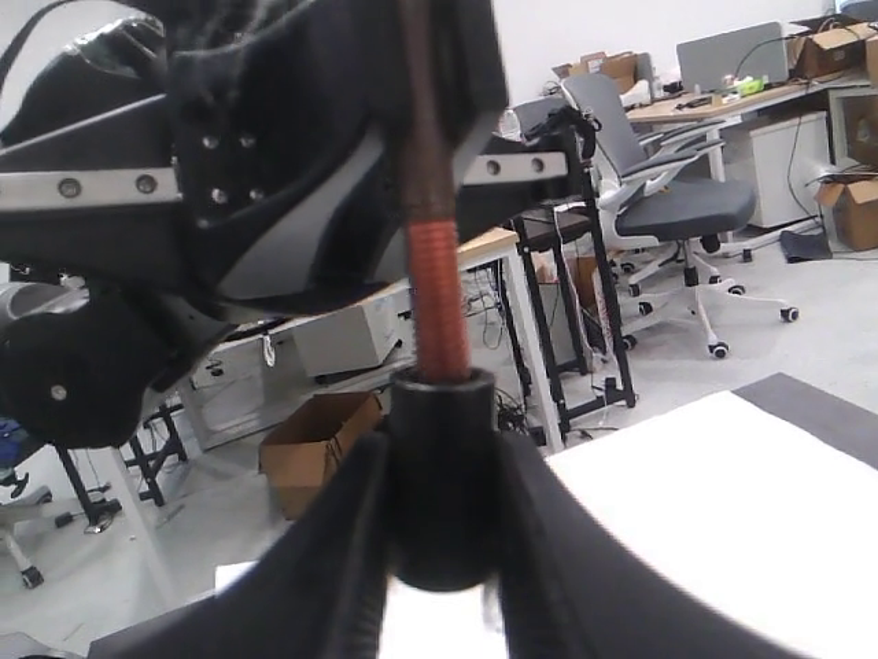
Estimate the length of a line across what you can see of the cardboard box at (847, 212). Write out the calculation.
Real span ≈ 27.7 cm
Edge pixels: (847, 183), (847, 246)
Apparent span = 246 - 183 = 63 px
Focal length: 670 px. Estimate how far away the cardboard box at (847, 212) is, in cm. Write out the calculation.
Distance from the camera = focal length · real span / apparent span = 670 · 27.7 / 63 = 294.6 cm
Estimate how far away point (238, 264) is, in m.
0.15
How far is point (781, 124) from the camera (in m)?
3.29
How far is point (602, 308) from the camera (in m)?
2.50
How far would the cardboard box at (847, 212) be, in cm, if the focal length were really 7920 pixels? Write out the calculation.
Distance from the camera = focal length · real span / apparent span = 7920 · 27.7 / 63 = 3482.3 cm
